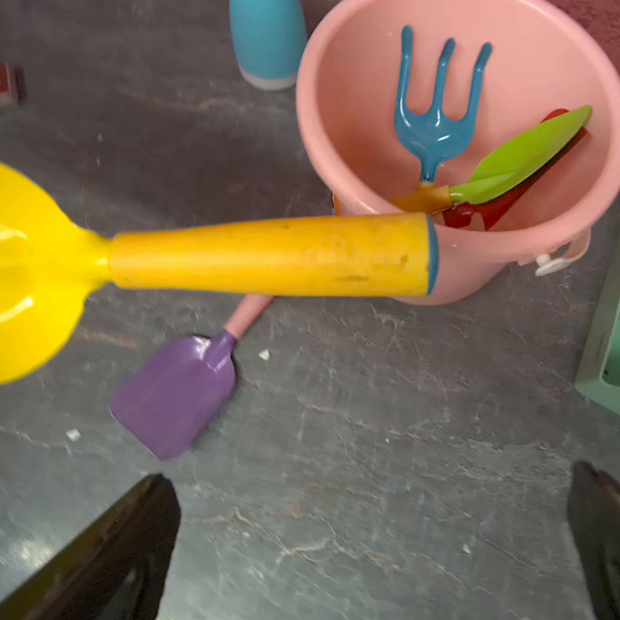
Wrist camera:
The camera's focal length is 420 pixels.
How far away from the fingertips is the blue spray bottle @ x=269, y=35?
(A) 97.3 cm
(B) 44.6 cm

(B) 44.6 cm

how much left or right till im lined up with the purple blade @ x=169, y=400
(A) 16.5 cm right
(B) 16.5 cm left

(B) 16.5 cm left

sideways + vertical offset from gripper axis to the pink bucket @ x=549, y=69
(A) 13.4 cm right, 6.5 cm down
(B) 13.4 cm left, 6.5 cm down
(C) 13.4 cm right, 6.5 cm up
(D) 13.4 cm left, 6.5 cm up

(C) 13.4 cm right, 6.5 cm up

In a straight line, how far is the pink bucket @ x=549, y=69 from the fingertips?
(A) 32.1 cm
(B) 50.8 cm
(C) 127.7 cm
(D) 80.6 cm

(A) 32.1 cm

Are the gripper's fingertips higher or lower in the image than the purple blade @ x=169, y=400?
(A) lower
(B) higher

(A) lower

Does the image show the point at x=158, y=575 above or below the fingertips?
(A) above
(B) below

(B) below

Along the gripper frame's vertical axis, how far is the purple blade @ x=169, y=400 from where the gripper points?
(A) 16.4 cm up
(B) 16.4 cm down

(B) 16.4 cm down

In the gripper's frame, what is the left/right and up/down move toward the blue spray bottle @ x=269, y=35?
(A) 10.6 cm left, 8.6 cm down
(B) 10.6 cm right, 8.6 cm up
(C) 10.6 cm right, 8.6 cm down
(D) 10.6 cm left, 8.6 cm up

(D) 10.6 cm left, 8.6 cm up

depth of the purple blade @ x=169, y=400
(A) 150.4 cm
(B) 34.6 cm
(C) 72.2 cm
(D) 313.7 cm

(B) 34.6 cm

